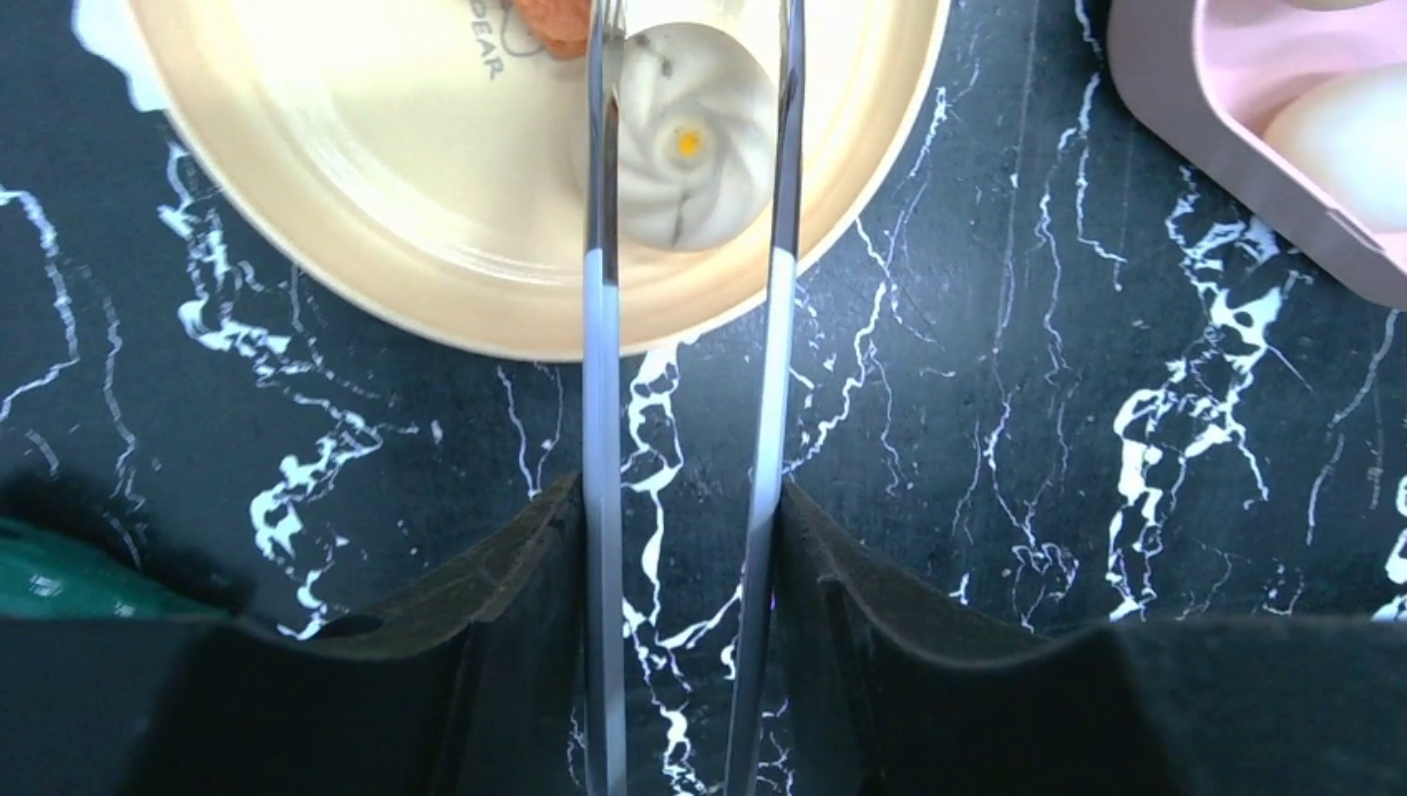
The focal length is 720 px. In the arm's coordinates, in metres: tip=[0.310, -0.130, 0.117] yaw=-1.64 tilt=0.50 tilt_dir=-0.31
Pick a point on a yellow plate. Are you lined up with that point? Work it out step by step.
Yellow plate: pixel (374, 111)
Going straight down, the gripper lands at: (644, 347)
Gap right in the picture: about -0.073 m
Gap up in the picture: about 0.073 m
Picture right, in the arm's axes = (cos(yaw), sin(yaw)) = (cos(-1.64), sin(-1.64)) = (-0.069, -0.998)
Picture up, in the arm's axes = (-sin(yaw), cos(yaw)) = (0.998, -0.069)
Move = gap right * picture right + gap up * picture up = -0.073 * (-0.069, -0.998) + 0.073 * (0.998, -0.069) = (0.078, 0.068) m
Goal = tip + move = (0.310, -0.130) + (0.078, 0.068) = (0.388, -0.062) m
Length of the move = sqrt(0.078^2 + 0.068^2) = 0.103 m
Lined up (within 0.02 m)? 0.103 >= 0.02, so no
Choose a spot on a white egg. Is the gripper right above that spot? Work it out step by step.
White egg: pixel (1336, 133)
Going straight down, the gripper lands at: (644, 347)
Gap right in the picture: about 0.194 m
Gap up in the picture: about 0.069 m
Picture right, in the arm's axes = (cos(yaw), sin(yaw)) = (cos(-1.64), sin(-1.64)) = (-0.069, -0.998)
Picture up, in the arm's axes = (-sin(yaw), cos(yaw)) = (0.998, -0.069)
Move = gap right * picture right + gap up * picture up = 0.194 * (-0.069, -0.998) + 0.069 * (0.998, -0.069) = (0.055, -0.198) m
Goal = tip + move = (0.310, -0.130) + (0.055, -0.198) = (0.365, -0.328) m
Length of the move = sqrt(0.055^2 + (-0.198)^2) = 0.205 m
Lined up (within 0.02 m)? 0.205 >= 0.02, so no
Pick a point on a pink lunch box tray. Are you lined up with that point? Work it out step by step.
Pink lunch box tray: pixel (1263, 62)
Going straight down, the gripper lands at: (644, 347)
Gap right in the picture: about 0.192 m
Gap up in the picture: about 0.089 m
Picture right, in the arm's axes = (cos(yaw), sin(yaw)) = (cos(-1.64), sin(-1.64)) = (-0.069, -0.998)
Picture up, in the arm's axes = (-sin(yaw), cos(yaw)) = (0.998, -0.069)
Move = gap right * picture right + gap up * picture up = 0.192 * (-0.069, -0.998) + 0.089 * (0.998, -0.069) = (0.076, -0.198) m
Goal = tip + move = (0.310, -0.130) + (0.076, -0.198) = (0.386, -0.328) m
Length of the move = sqrt(0.076^2 + (-0.198)^2) = 0.212 m
Lined up (within 0.02 m)? 0.212 >= 0.02, so no
